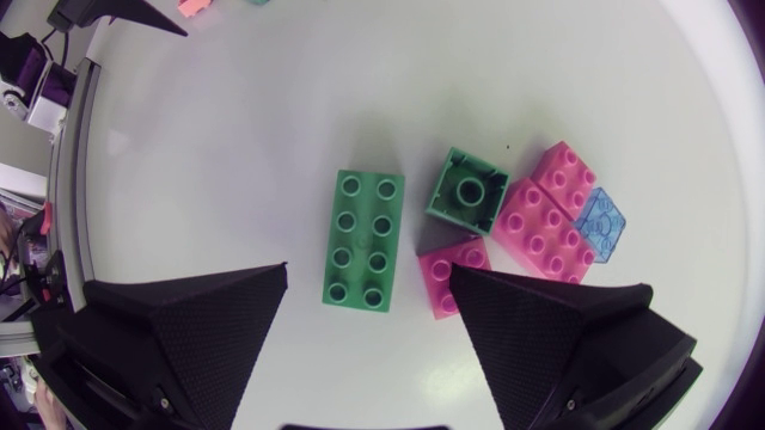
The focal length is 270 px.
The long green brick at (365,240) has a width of 3.1 cm.
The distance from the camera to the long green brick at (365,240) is 12.0 cm.
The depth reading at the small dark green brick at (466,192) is 12.3 cm.
